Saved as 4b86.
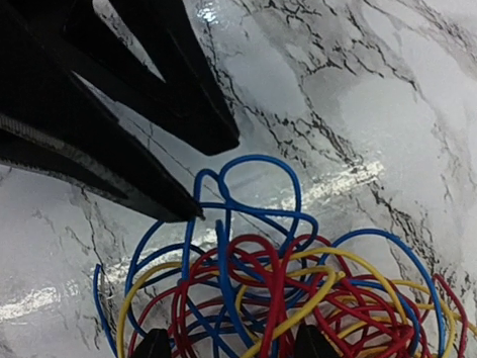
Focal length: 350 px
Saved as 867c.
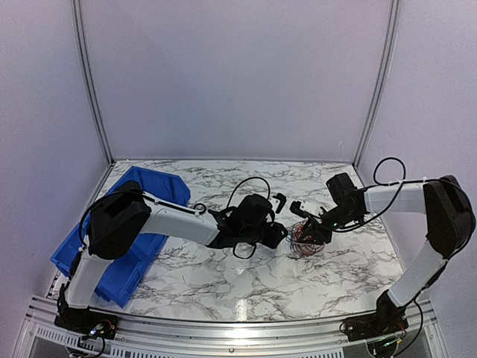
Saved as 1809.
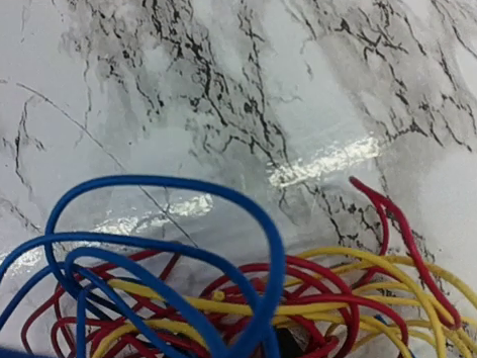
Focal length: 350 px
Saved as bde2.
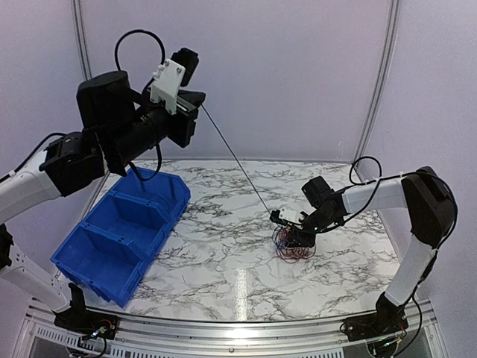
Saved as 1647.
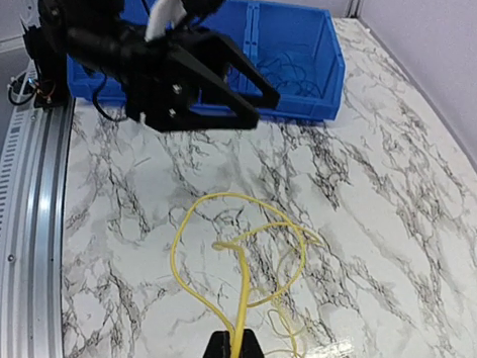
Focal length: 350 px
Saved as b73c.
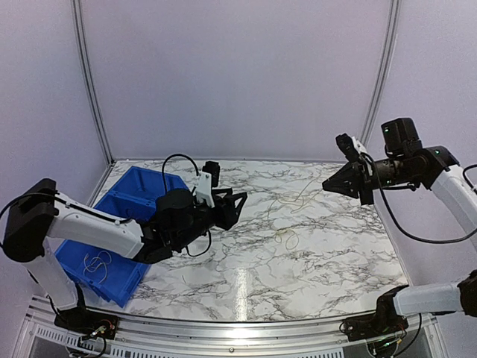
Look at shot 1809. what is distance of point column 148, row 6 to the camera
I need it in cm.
10.8cm
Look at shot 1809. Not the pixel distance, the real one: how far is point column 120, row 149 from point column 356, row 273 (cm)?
8.3cm
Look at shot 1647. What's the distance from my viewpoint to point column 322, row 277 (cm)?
42.3cm
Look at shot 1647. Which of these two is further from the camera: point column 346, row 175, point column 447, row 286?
Point column 346, row 175
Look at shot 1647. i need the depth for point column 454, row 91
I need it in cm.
60.3cm
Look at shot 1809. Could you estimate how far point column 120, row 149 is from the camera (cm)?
10.5cm
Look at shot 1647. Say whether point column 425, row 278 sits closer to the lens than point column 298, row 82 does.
Yes
